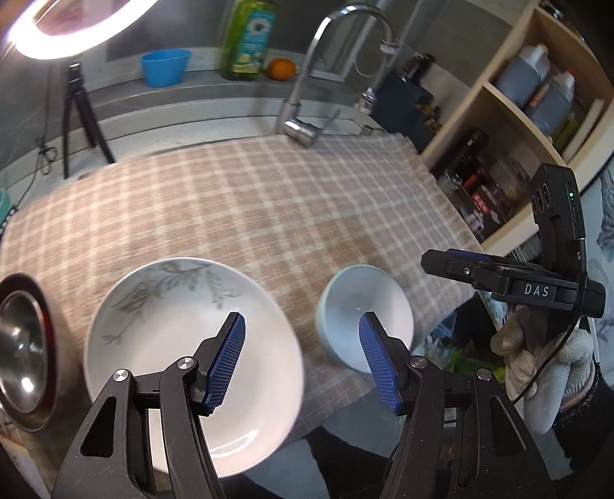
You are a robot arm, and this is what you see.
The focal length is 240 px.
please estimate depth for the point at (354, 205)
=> Maybe 376 mm.
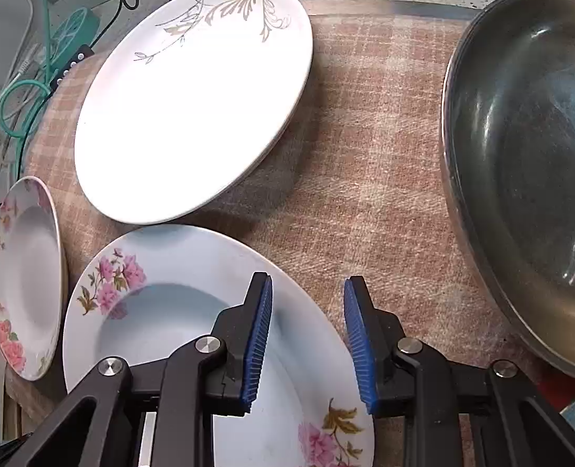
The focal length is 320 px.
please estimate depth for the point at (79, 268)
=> Maybe 215 mm.
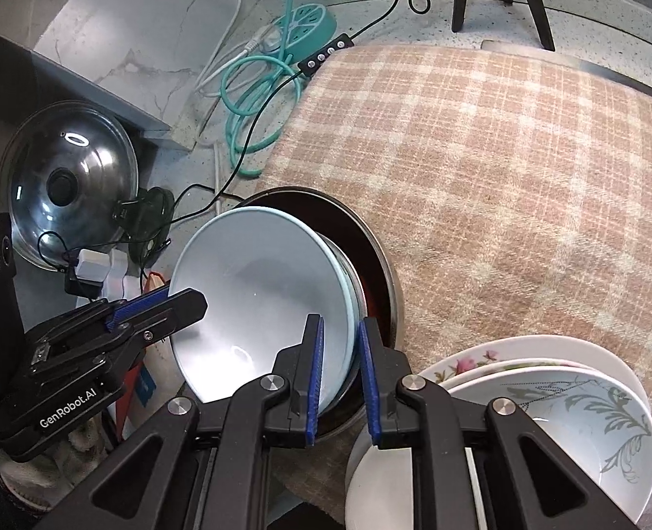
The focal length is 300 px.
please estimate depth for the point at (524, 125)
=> Maybe 162 mm.
